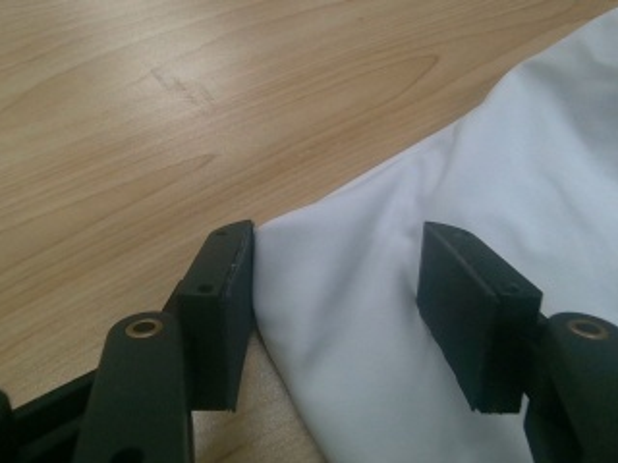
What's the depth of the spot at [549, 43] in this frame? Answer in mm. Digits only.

175

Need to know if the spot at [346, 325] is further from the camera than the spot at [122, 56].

no

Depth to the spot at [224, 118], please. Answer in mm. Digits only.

144

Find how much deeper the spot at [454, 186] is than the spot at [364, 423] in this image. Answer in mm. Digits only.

38

